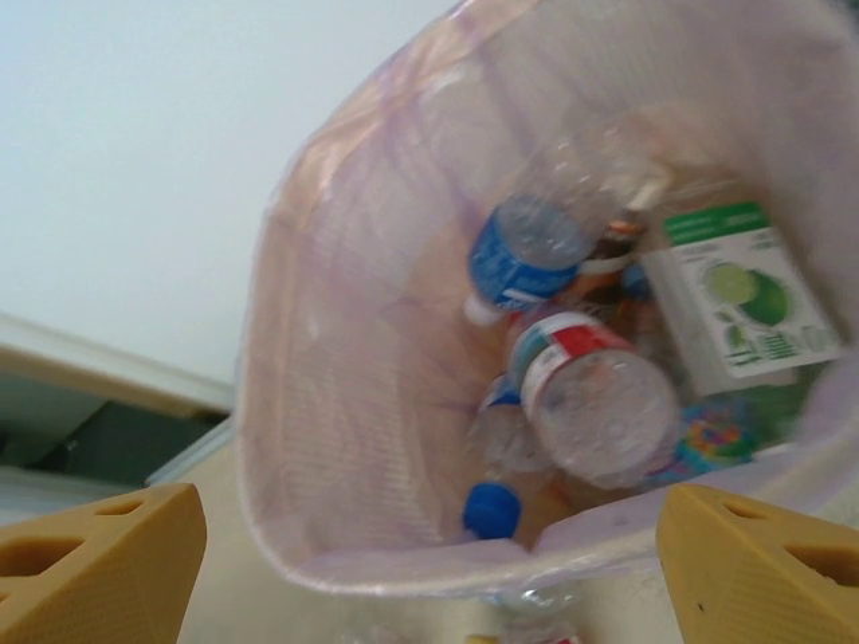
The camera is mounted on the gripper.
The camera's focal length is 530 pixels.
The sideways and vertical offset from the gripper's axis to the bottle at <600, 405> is 0.074 meters right and 0.066 meters down.
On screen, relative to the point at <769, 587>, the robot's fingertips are higher.
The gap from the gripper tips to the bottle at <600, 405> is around 0.157 meters.
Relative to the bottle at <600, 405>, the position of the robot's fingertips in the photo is lower.
